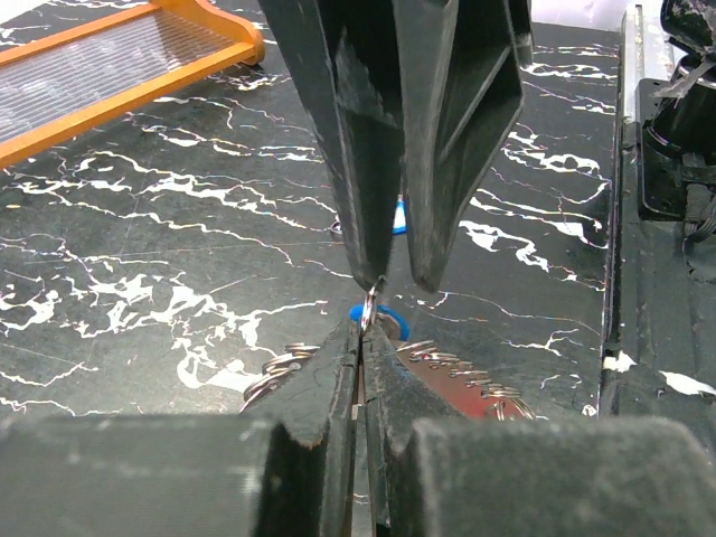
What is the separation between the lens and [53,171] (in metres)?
0.39

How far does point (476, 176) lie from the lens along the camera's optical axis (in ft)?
0.51

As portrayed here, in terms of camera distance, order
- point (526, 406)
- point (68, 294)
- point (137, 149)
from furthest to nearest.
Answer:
point (137, 149), point (68, 294), point (526, 406)

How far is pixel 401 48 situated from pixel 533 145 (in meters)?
0.30

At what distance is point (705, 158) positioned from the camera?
1.163ft

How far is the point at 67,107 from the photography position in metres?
0.43

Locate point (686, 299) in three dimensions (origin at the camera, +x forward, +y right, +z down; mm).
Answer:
(286, 200, 19)

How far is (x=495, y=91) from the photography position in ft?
0.54

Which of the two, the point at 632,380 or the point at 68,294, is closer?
the point at 632,380

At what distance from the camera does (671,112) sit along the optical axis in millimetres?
353

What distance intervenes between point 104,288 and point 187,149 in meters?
0.15

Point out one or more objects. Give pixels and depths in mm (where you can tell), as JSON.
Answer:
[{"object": "worktop", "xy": [126, 257], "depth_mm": 319}, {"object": "keyring", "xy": [367, 304]}]

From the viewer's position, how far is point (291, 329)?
27.7cm

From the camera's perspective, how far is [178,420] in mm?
34

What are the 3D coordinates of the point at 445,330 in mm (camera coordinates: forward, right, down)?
(274, 50, 35)

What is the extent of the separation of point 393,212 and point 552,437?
125mm

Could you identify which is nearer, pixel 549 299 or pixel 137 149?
pixel 549 299

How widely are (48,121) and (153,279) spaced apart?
21.7cm
